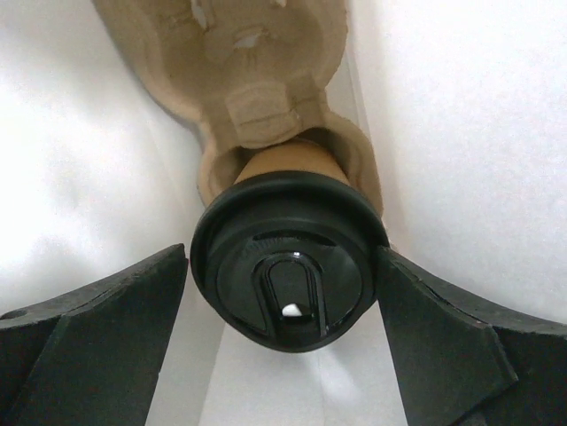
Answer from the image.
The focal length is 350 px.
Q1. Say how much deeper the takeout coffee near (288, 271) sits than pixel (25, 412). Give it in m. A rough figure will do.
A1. 0.07

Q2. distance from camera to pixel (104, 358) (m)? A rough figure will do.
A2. 0.09

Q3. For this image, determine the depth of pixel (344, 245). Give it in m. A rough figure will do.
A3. 0.12

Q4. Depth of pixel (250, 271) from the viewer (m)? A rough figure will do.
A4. 0.13

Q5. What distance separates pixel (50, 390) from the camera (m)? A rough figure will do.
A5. 0.07

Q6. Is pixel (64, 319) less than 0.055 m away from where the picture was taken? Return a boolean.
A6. false

